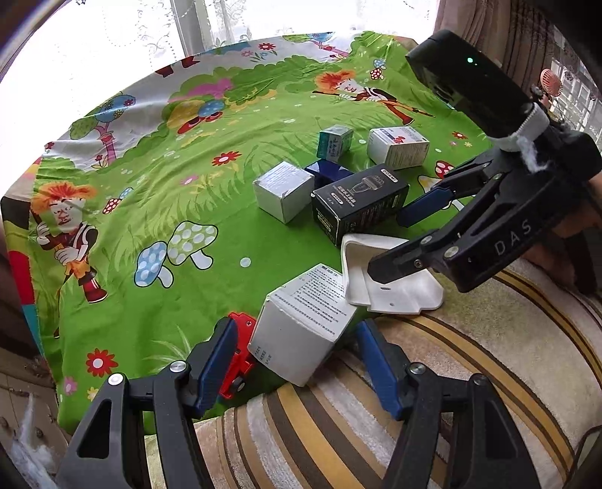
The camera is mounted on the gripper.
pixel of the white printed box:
<304, 327>
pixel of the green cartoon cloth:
<151, 210>
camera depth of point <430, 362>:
9.4 centimetres
